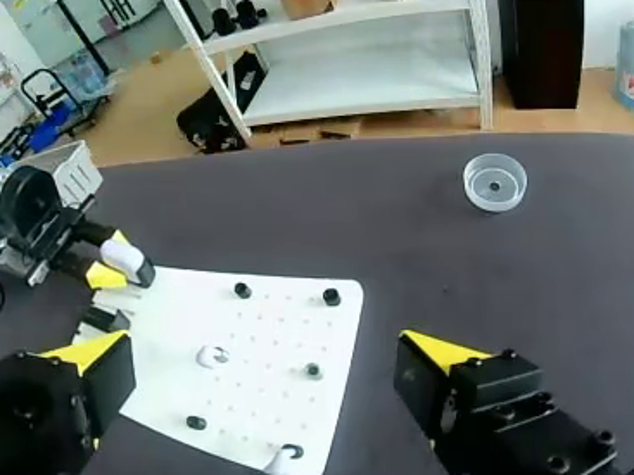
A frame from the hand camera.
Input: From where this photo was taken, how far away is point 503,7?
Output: About 1.20m.
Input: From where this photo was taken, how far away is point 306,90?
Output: About 1.64m.
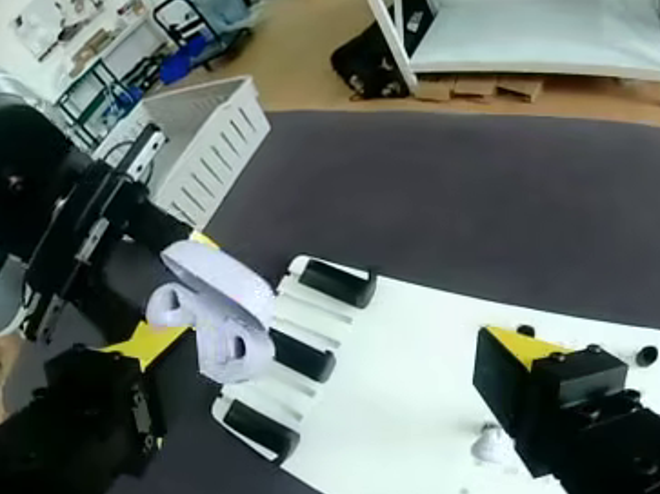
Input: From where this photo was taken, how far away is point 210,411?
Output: About 0.30m.
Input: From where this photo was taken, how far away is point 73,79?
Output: About 2.84m.
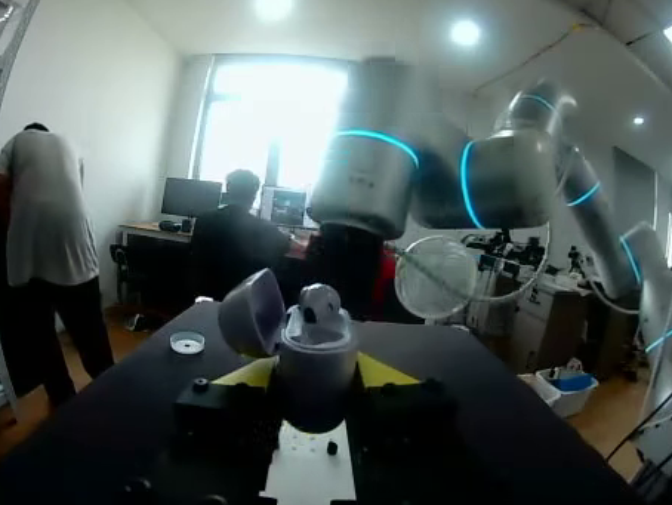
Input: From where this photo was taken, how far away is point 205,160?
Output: About 2.80m.
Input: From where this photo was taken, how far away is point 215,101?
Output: About 2.71m.
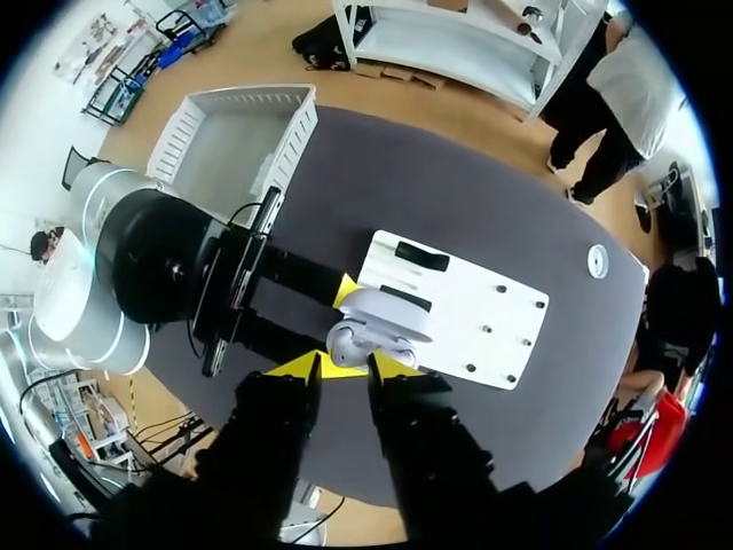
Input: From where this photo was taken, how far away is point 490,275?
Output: About 0.30m.
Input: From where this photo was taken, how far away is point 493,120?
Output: About 1.02m.
